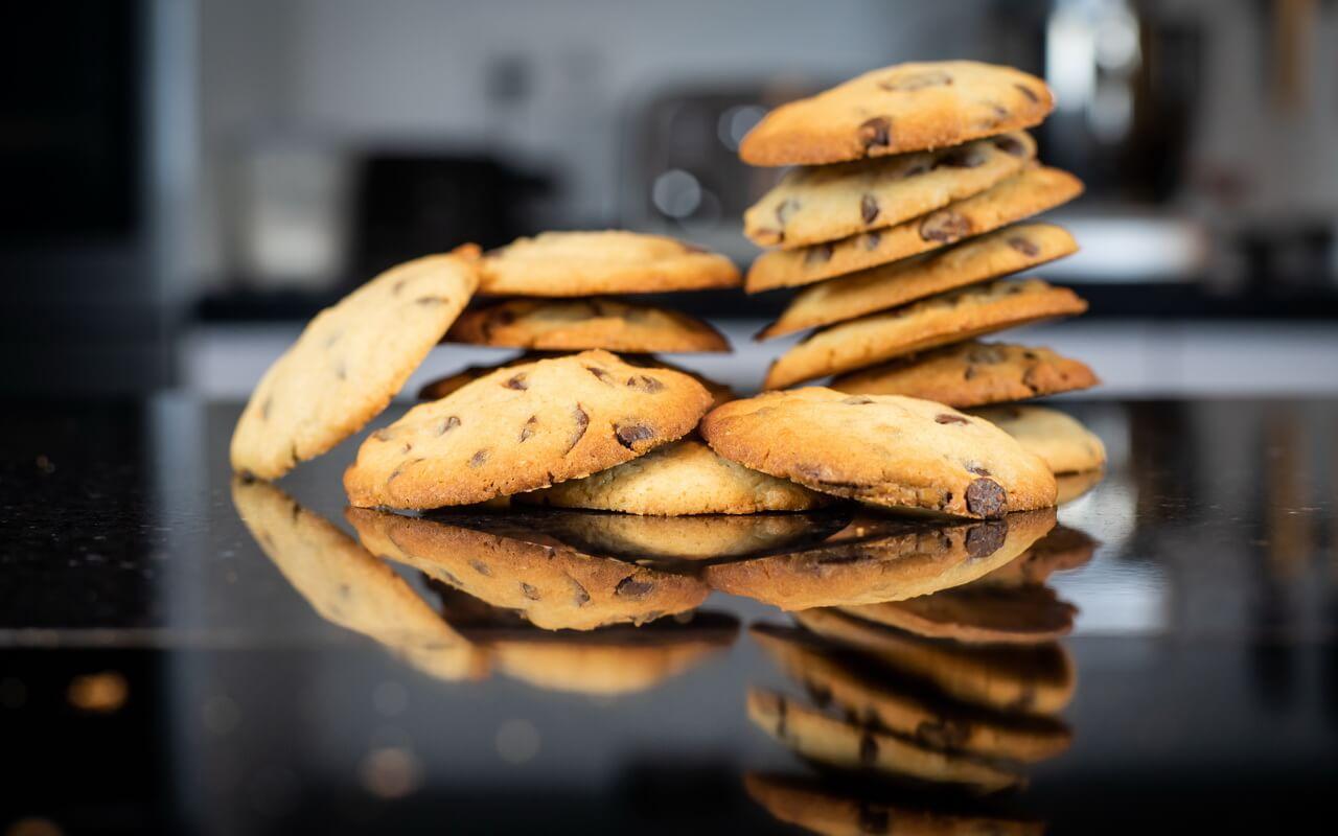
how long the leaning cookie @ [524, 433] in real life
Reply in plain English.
Based on the photo, the length of the leaning cookie @ [524, 433] is estimated at 0.072 metres.

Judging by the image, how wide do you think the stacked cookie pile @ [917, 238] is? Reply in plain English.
Side to side, the width of the stacked cookie pile @ [917, 238] is about 0.078 metres.

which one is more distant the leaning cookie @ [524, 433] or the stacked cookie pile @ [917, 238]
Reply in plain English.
When the leaning cookie @ [524, 433] and the stacked cookie pile @ [917, 238] are compared by camera distance, the farther is the stacked cookie pile.

